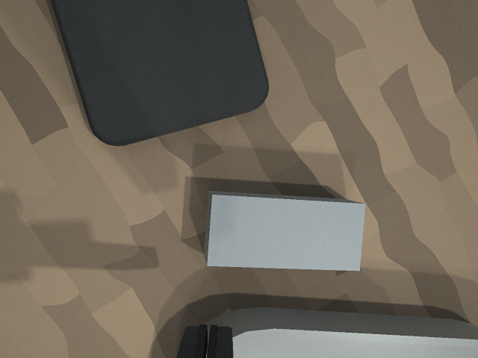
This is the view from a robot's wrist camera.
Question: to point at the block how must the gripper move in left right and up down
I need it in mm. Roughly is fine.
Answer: 28 right; 21 up

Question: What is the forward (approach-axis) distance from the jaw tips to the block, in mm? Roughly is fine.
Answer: 38

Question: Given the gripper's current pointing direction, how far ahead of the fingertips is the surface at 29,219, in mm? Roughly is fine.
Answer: 41

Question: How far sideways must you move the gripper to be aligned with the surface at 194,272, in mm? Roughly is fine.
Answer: 10 left

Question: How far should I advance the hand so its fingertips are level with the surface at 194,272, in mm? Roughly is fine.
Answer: 46

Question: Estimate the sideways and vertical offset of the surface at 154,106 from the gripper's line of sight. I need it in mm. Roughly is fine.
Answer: 25 left; 70 up

